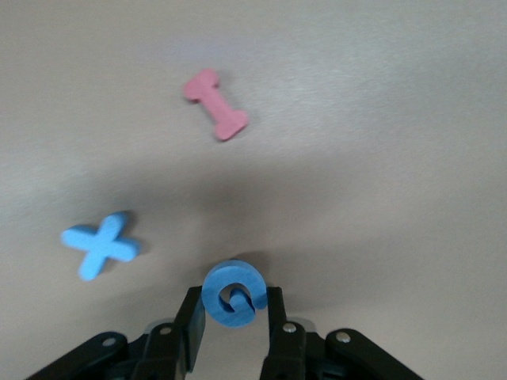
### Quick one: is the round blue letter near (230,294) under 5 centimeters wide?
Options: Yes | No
Yes

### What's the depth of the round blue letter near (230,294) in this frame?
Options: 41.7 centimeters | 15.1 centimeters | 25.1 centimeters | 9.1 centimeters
15.1 centimeters

